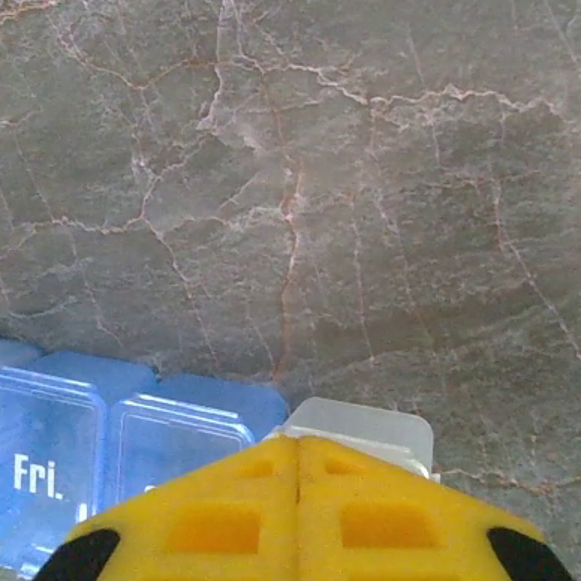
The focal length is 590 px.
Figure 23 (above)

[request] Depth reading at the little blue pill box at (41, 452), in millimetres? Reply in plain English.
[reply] Around 113 mm.
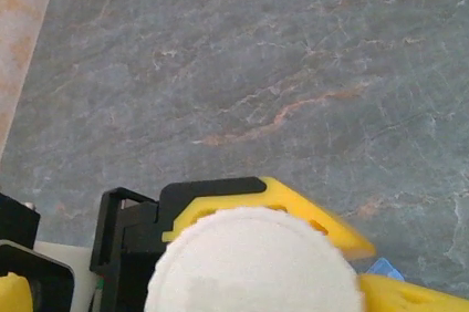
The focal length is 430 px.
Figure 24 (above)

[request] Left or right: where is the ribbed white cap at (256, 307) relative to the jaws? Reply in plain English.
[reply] The ribbed white cap at (256, 307)? right.
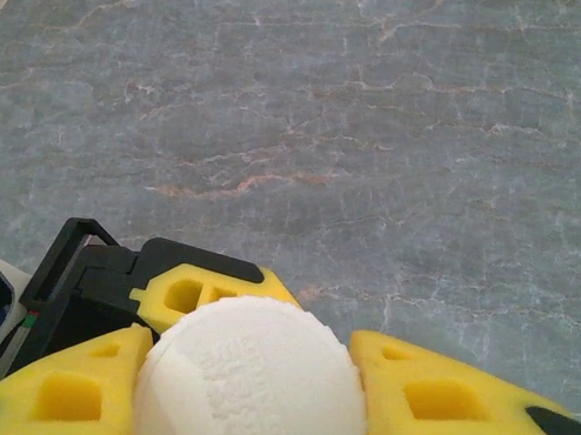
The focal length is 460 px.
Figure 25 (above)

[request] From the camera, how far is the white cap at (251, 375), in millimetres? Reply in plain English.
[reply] 74 mm or so.
